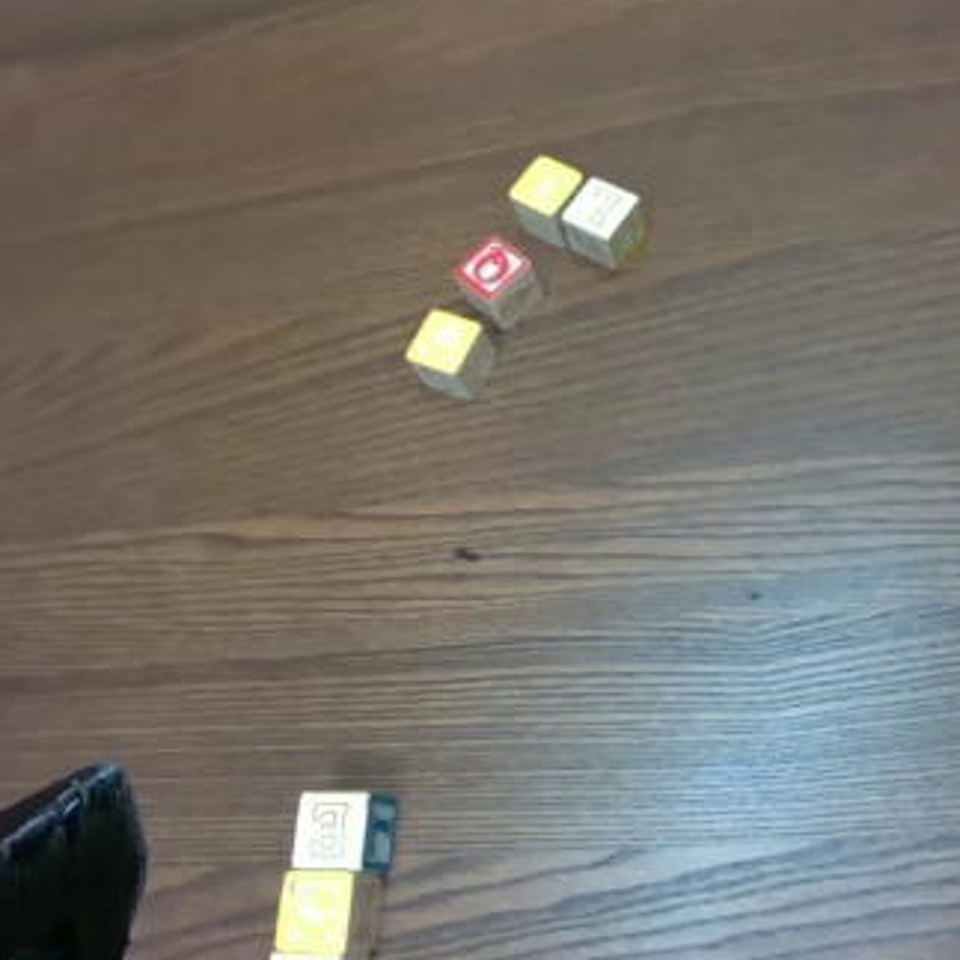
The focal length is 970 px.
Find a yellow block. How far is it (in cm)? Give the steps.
Location: (328, 899)
Edges: (280, 913), (378, 913)
Apparent size = 378 - 280 = 98 px
Actual size ≈ 3.8 cm
Depth = focal length × actual size / apparent size = 970 × 3.8 / 98 = 37.6 cm
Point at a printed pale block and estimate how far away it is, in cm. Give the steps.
Location: (349, 821)
Edges: (294, 827), (392, 833)
Apparent size = √((392 - 294)² + (833 - 827)²) = 98 px
Actual size ≈ 4.0 cm
Depth = focal length × actual size / apparent size = 970 × 4.0 / 98 = 39.6 cm
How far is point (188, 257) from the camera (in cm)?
57.2
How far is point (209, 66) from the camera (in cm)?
63.7
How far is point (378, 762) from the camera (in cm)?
42.9
